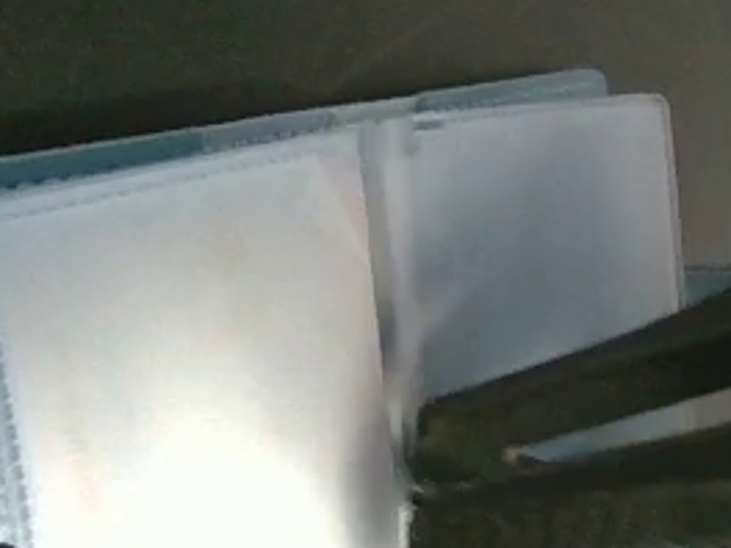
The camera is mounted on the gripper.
> In the actual world, the spot at pixel (1, 145) is how far from the spot at pixel (197, 256)? Use centimetres. Answer in JSON.
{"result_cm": 2.4}
> In the actual world, the spot at pixel (9, 424) is how far from the spot at pixel (729, 538)? Use centimetres. Answer in JSON.
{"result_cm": 8.0}
> In the actual world, the spot at pixel (729, 319) is how far from the spot at pixel (372, 369)? Use centimetres. Answer in JSON.
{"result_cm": 5.3}
> how far away is the spot at pixel (197, 256) from the camera in this shot
Use centimetres. Answer in JSON.
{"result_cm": 12.7}
> Find the distance between the spot at pixel (9, 424) and the camera. Use centimetres. Answer in JSON.
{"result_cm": 11.1}
> Between the spot at pixel (729, 538) and the spot at pixel (729, 319), what's closest to the camera? Answer in JSON.
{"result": "spot at pixel (729, 538)"}
